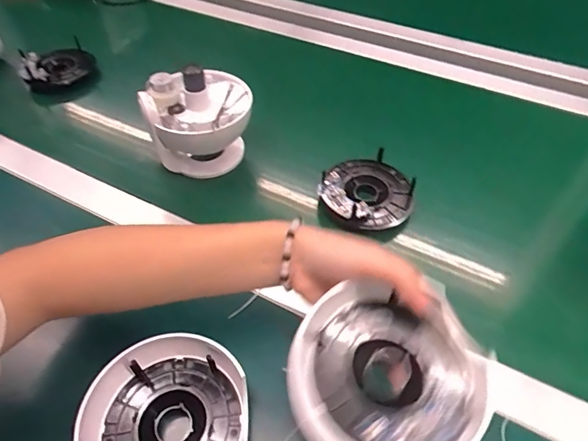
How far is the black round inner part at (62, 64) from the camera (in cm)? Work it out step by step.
Edge pixels: (19, 75), (94, 56)
Actual size ≈ 11.1 cm
Size in the image = √((94 − 19)² + (75 − 56)²) = 77 px
Focal length ≈ 440 px
Distance from the camera = focal length × actual size ÷ size in the image = 440 × 11.1 ÷ 77 = 63.4 cm
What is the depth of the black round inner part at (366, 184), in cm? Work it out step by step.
Edge pixels: (317, 189), (414, 189)
Actual size ≈ 10.7 cm
Size in the image = 414 − 317 = 97 px
Distance from the camera = focal length × actual size ÷ size in the image = 440 × 10.7 ÷ 97 = 48.5 cm
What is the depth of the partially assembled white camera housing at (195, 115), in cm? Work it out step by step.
Edge pixels: (137, 101), (253, 101)
Actual size ≈ 12.9 cm
Size in the image = 253 − 137 = 116 px
Distance from the camera = focal length × actual size ÷ size in the image = 440 × 12.9 ÷ 116 = 48.9 cm
